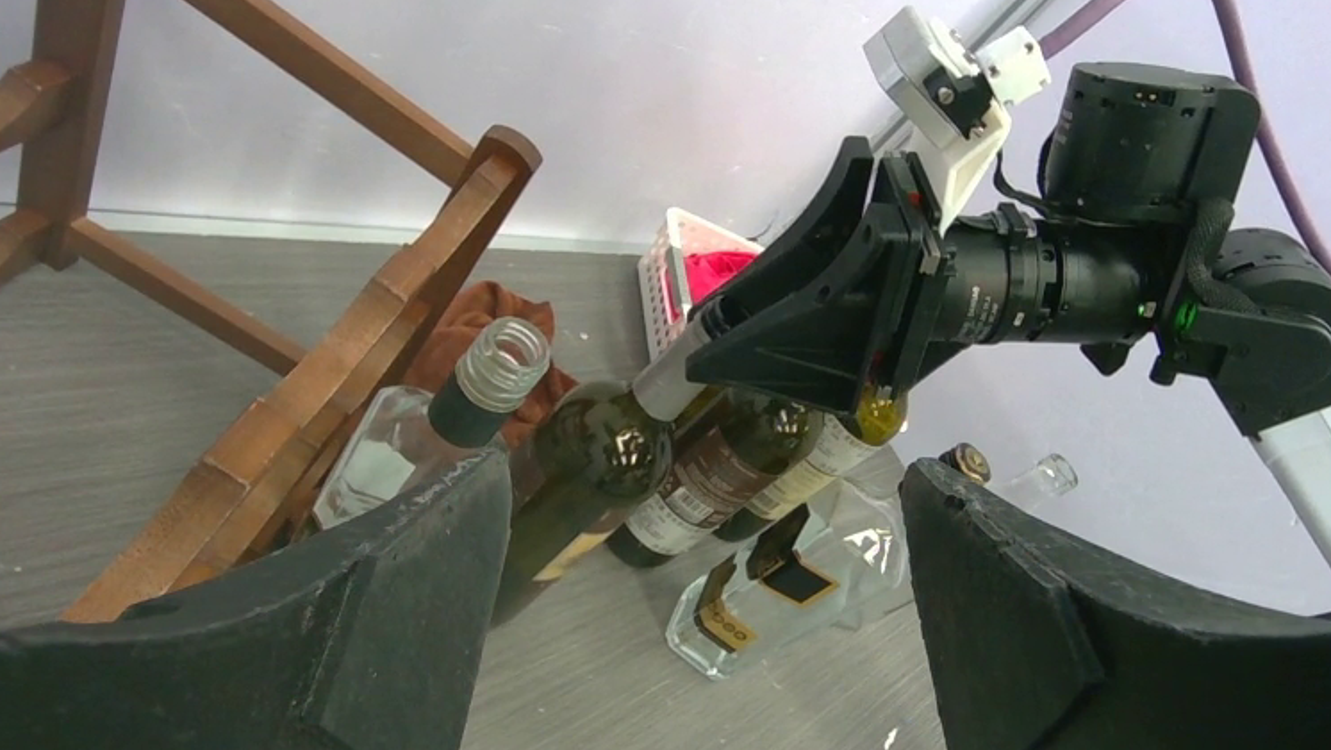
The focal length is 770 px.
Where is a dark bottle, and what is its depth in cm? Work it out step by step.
Position in the image: (591, 463)
Edges: (551, 415), (636, 505)
Size in pixels = sqrt((636 - 551)^2 + (505 - 415)^2) = 124 px
Real size: about 6.5 cm
Depth = focal length * real size / size in pixels = 770 * 6.5 / 124 = 40.4 cm
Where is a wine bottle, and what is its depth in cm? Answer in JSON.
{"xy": [855, 436], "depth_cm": 59.2}
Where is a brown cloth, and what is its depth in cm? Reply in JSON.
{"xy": [486, 293], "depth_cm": 64.6}
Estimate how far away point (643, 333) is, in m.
0.794
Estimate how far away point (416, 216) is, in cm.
68.5
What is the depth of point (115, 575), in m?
0.200
